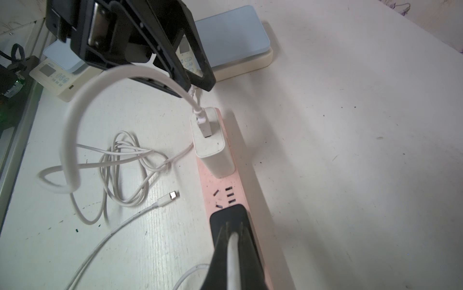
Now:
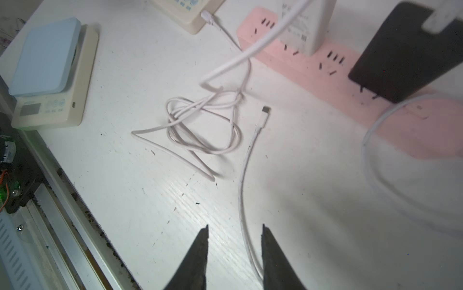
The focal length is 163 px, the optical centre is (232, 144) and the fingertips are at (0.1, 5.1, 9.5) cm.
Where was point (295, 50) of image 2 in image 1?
[207, 166]
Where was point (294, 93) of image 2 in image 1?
[198, 196]
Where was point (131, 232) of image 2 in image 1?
[24, 214]
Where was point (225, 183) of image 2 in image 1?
[105, 230]
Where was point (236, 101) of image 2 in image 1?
[160, 169]
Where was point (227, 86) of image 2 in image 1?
[167, 150]
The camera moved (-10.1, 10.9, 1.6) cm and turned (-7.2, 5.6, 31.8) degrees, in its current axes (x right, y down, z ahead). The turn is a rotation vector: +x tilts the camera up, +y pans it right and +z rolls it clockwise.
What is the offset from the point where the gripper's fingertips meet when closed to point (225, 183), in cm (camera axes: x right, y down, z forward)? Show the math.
Same point in image 1: (105, 230)
Lens distortion: small
Corrected for the turn = (105, 230) rotated by (7.2, -5.6, -31.8) degrees = (150, 266)
Disparity in y = 266 − 183 = 83 px
Pixels from centre = 266 − 144 = 122 px
Depth = (focal length × move down − pixels from centre × move ahead) / disparity = (163 × 10.9 − 122 × 1.6) / 83 = (1776.7 − 195.2) / 83 = 1581.5 / 83 = 19.1 cm
Right of the camera ≈ -0.9 cm
Down from the camera ≈ 4.3 cm
Offset = (right, down, depth) − fingertips = (-0.9, 4.3, 19.1) − (0.1, 5.1, 9.5) = (-1.0, -0.8, 9.6) cm
If I closed now, would that point be between the fingertips? no
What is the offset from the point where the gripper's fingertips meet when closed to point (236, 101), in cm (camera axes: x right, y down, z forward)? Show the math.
Same point in image 1: (160, 169)
Lens distortion: small
Corrected for the turn = (160, 169) rotated by (7.2, -5.6, -31.8) degrees = (162, 189)
Disparity in y = 189 − 101 = 88 px
Pixels from centre = 189 − 144 = 45 px
Depth = (focal length × move down − pixels from centre × move ahead) / disparity = (163 × 10.9 − 45 × 1.6) / 88 = (1776.7 − 72) / 88 = 1704.7 / 88 = 19.4 cm
Right of the camera ≈ 0.4 cm
Down from the camera ≈ -4.7 cm
Offset = (right, down, depth) − fingertips = (0.4, -4.7, 19.4) − (0.1, 5.1, 9.5) = (0.3, -9.8, 9.9) cm
If I closed now, would that point be between the fingertips? no
